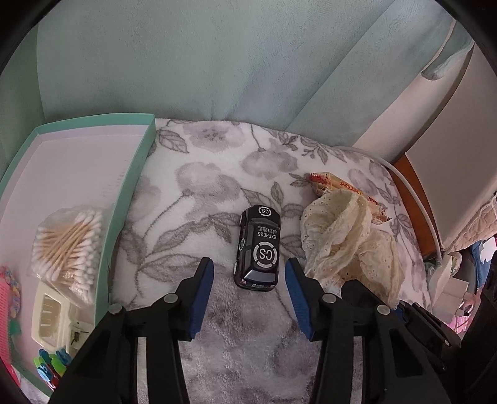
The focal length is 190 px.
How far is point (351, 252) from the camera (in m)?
0.113
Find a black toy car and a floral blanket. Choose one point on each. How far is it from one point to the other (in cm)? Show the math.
Black toy car: at (259, 248), depth ≈ 13.2 cm
Floral blanket: at (198, 186), depth ≈ 17.8 cm
Gap across the image ≈ 7.5 cm
Depth gap = 17.8 − 13.2 = 4.6 cm
Total distance = √(gap across the image² + depth gap²) = √(7.5² + 4.6²) = 8.8 cm
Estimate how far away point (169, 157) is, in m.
0.188
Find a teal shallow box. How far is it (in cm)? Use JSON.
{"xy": [136, 174], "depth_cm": 15.4}
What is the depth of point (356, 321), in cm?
6.3
